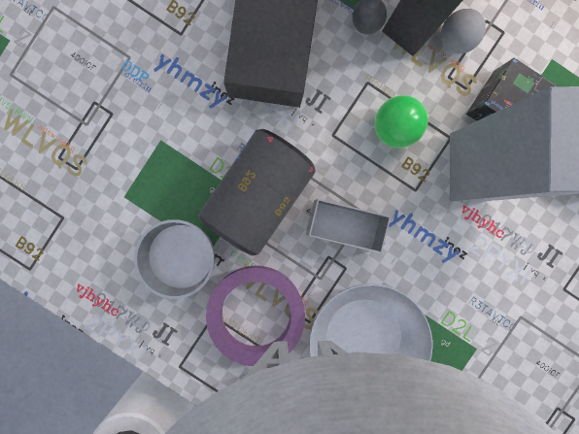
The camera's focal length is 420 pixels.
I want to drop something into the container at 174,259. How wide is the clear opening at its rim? 8 centimetres
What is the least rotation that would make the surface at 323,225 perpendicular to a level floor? 90°
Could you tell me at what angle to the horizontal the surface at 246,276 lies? 0°
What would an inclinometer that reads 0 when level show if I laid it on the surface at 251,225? 24°
